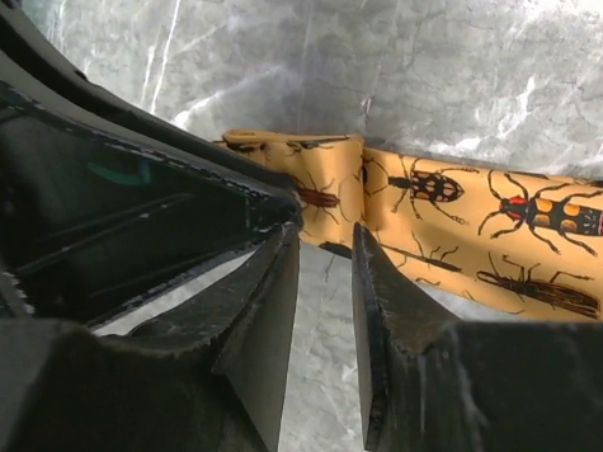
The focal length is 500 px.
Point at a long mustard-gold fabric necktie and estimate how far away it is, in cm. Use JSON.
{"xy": [541, 246], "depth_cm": 13.5}
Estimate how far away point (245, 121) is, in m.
0.227
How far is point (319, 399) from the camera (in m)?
0.225
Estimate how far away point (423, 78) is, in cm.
16.5
